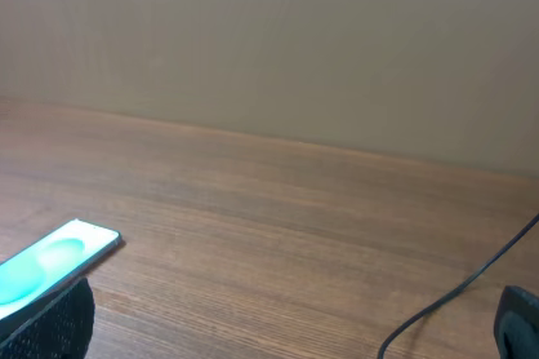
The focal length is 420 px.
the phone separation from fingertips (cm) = 35.7
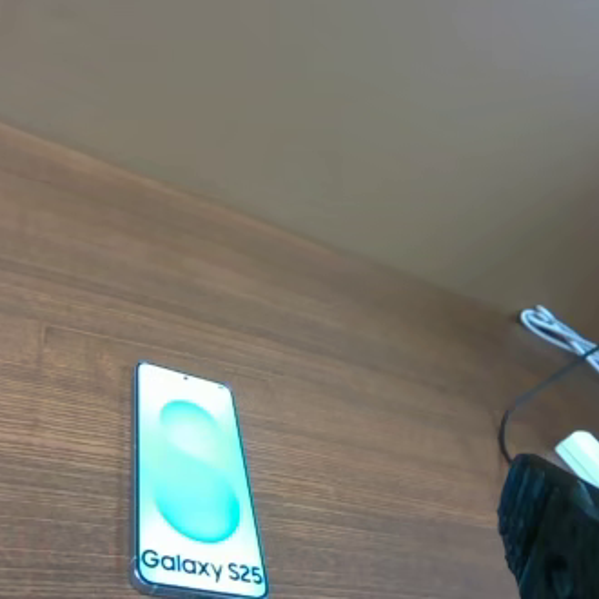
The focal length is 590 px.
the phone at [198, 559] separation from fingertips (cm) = 21.4
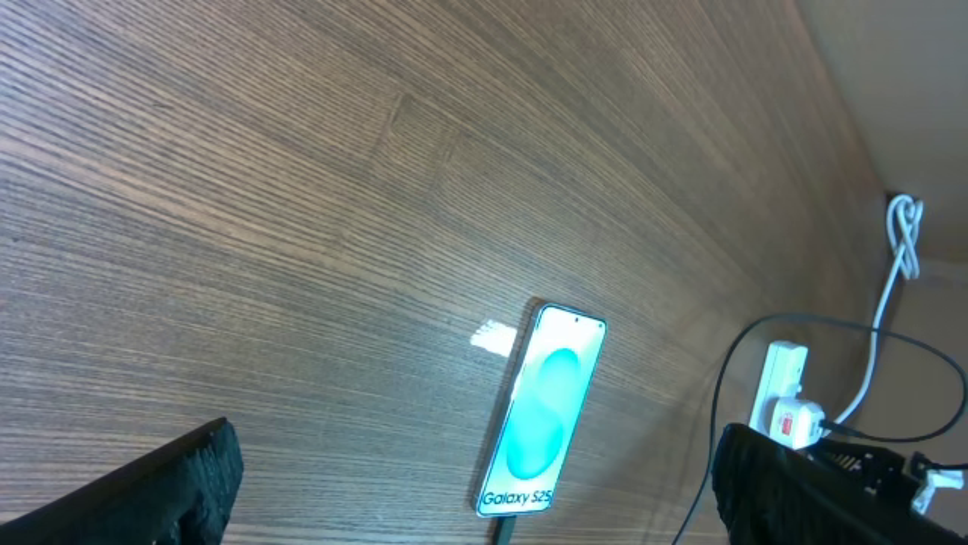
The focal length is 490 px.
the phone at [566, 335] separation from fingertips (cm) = 24.2
